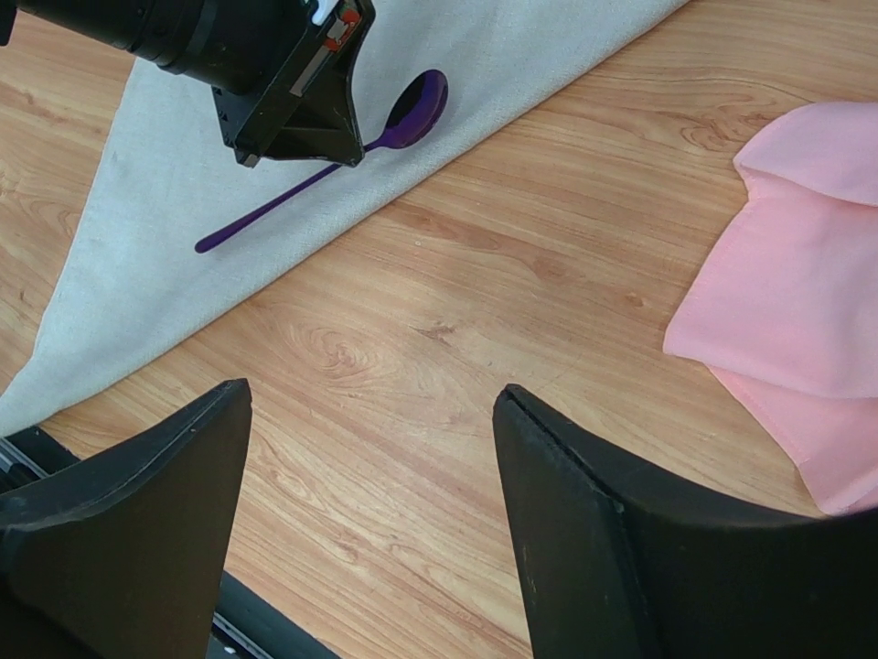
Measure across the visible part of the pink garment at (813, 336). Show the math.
True span ≈ 19.2 cm
Endpoints: (813, 104), (813, 499)
Span in the image = 499 - 104 = 395 px
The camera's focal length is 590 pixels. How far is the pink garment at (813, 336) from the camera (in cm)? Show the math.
Distance from the camera = focal length × true span / span in the image = 590 × 19.2 / 395 = 28.7 cm
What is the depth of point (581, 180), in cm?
34.2
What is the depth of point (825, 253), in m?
0.279
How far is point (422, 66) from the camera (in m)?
0.395
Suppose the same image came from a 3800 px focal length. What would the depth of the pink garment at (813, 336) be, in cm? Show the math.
Distance from the camera = focal length × true span / span in the image = 3800 × 19.2 / 395 = 184.7 cm
